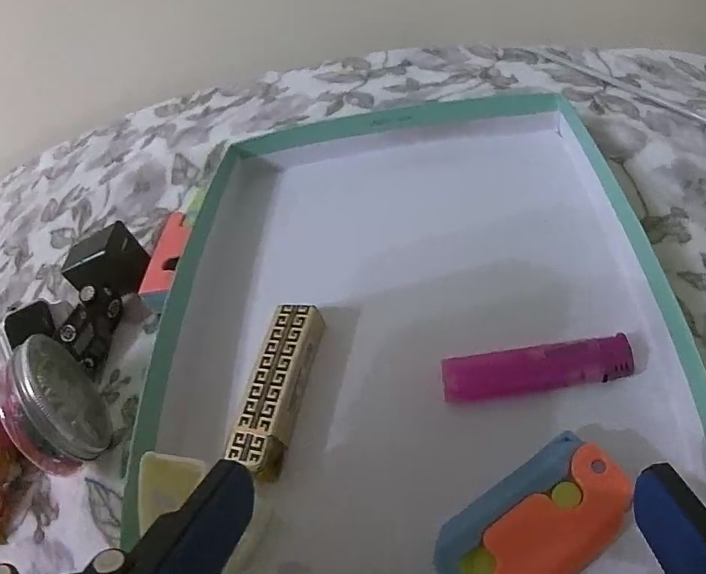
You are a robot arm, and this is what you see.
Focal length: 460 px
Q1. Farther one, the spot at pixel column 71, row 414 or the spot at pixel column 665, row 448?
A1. The spot at pixel column 71, row 414 is further away.

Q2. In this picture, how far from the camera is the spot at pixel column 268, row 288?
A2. Around 25 cm.

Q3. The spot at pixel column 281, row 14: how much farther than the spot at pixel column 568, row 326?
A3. 25 cm farther.

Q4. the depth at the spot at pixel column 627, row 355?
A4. I'd estimate 16 cm.

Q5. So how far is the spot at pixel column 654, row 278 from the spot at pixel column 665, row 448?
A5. Just about 7 cm.

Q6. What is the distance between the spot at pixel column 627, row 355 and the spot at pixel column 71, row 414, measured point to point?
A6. 26 cm

